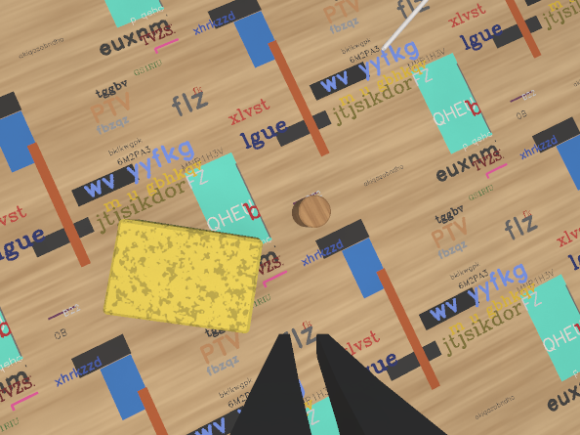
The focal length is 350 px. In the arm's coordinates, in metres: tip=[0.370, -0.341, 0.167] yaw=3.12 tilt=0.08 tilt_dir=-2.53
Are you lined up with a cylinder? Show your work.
Cylinder: at (311, 211)
Spot straight below the gripper: (277, 290)
Gap right in the picture ≈ 0.019 m
Gap up in the picture ≈ 0.054 m
Picture right, in the arm's axes = (cos(yaw), sin(yaw)) = (cos(3.12), sin(3.12)) = (-1.000, 0.022)
Picture up, in the arm's axes = (-sin(yaw), cos(yaw)) = (-0.022, -1.000)
Move = gap right × picture right + gap up × picture up = 0.019 × (-1.000, 0.022) + 0.054 × (-0.022, -1.000) = (-0.020, -0.054) m
Goal = tip + move = (0.370, -0.341) + (-0.020, -0.054) = (0.350, -0.395) m
Length of the move = √((-0.020)² + (-0.054)²) = 0.058 m
Lined up (within 0.02 m)? 0.058 ≥ 0.02, so no
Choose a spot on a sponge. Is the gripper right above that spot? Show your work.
Sponge: at (183, 276)
Spot straight below the gripper: (277, 290)
Gap right in the picture ≈ -0.061 m
Gap up in the picture ≈ 0.016 m
Picture right, in the arm's axes = (cos(yaw), sin(yaw)) = (cos(3.12), sin(3.12)) = (-1.000, 0.022)
Picture up, in the arm's axes = (-sin(yaw), cos(yaw)) = (-0.022, -1.000)
Move = gap right × picture right + gap up × picture up = -0.061 × (-1.000, 0.022) + 0.016 × (-0.022, -1.000) = (0.061, -0.017) m
Goal = tip + move = (0.370, -0.341) + (0.061, -0.017) = (0.431, -0.358) m
Length of the move = √(0.061² + (-0.017)²) = 0.063 m
Lined up (within 0.02 m)? 0.063 ≥ 0.02, so no
